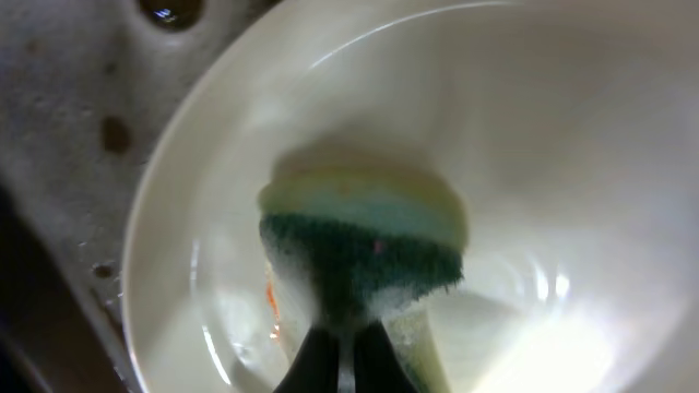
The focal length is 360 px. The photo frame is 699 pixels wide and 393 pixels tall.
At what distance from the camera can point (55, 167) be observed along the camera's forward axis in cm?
9.7

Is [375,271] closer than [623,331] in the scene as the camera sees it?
Yes

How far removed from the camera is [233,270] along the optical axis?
100mm

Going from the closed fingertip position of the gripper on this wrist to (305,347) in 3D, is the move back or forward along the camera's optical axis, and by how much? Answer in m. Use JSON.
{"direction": "back", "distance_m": 0.024}

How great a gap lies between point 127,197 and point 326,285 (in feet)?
0.207

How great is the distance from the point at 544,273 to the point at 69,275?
14.4cm

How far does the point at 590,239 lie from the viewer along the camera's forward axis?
10.2 cm

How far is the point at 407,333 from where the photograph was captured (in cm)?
10.0

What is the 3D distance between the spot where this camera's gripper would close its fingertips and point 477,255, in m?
0.042

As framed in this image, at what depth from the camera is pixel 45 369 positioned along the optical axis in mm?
116

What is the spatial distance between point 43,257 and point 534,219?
145mm

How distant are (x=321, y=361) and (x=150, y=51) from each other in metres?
0.083

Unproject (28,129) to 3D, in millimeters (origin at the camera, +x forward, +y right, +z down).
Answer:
(93, -85, -18)

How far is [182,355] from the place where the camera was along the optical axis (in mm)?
108

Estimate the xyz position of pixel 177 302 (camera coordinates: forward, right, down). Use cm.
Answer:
(10.3, -5.0, 3.1)

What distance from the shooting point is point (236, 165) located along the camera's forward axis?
3.61 inches

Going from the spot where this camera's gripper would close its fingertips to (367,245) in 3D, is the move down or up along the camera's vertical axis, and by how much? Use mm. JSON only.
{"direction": "up", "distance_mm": 22}

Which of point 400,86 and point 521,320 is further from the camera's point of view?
point 521,320

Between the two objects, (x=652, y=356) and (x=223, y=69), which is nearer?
(x=223, y=69)

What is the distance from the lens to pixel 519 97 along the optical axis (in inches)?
3.55

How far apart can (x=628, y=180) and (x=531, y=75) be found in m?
0.042

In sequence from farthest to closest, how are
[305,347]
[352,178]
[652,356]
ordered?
1. [652,356]
2. [352,178]
3. [305,347]

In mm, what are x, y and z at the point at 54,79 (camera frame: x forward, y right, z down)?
(89, -75, -30)

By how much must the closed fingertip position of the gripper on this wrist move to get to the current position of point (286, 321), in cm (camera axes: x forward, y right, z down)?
(0.5, -1.7, 0.1)

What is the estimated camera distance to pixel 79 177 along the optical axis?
98 millimetres

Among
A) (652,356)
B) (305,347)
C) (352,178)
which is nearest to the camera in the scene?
(305,347)

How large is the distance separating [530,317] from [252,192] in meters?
0.091
